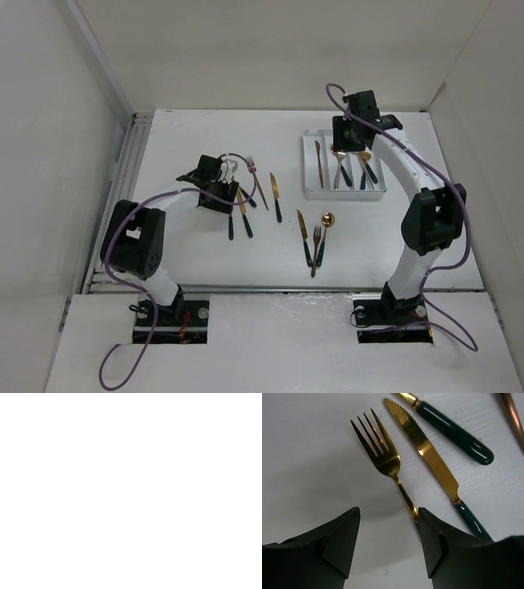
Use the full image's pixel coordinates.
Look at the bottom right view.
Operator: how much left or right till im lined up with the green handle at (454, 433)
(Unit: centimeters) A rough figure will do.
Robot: 6 cm to the right.
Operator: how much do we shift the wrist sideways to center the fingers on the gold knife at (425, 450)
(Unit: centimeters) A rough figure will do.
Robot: 3 cm to the right.
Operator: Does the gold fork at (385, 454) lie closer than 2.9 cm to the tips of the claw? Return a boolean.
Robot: False
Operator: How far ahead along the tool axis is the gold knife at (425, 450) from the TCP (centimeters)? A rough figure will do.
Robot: 4 cm.
